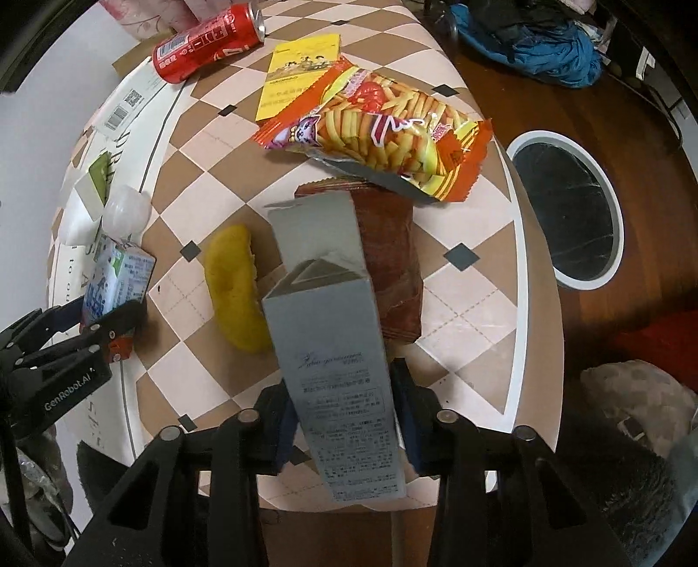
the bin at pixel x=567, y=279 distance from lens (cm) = 26.6
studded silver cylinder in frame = no
